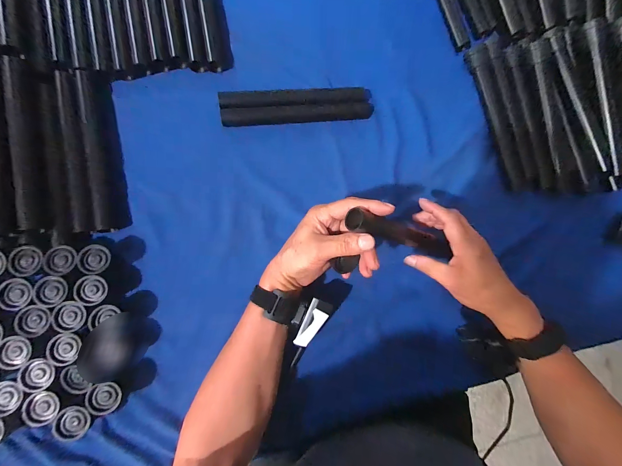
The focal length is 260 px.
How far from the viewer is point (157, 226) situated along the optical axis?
0.363 m

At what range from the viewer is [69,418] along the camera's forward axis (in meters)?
0.287

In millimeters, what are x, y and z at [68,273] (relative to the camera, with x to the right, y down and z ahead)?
(-283, 47, 305)

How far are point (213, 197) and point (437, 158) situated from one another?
0.367 metres

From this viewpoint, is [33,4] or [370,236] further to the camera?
[33,4]

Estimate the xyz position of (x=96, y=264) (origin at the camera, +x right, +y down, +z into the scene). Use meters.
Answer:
(-0.259, 0.038, 0.316)

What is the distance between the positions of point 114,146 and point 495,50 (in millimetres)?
634

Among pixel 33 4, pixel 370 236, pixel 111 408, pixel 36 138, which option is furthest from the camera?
pixel 33 4

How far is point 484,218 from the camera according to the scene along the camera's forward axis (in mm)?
431

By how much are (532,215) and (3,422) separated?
2.472 feet

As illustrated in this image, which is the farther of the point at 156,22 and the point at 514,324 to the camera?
the point at 156,22

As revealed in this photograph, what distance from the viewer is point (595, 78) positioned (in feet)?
1.397

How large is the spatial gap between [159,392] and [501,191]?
58.8cm

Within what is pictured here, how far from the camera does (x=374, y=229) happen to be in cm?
40.1

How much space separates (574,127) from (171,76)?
65.8cm

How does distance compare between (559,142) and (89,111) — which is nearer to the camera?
(89,111)

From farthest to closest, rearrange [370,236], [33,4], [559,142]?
[559,142]
[33,4]
[370,236]

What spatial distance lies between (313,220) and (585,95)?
52.0 centimetres

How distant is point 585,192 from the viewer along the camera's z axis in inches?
17.78

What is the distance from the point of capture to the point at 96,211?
33.9 centimetres

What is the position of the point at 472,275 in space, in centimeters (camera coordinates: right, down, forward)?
(18.6, 4.9, 30.1)

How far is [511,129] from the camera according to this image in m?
0.443

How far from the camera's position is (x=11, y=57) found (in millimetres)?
336
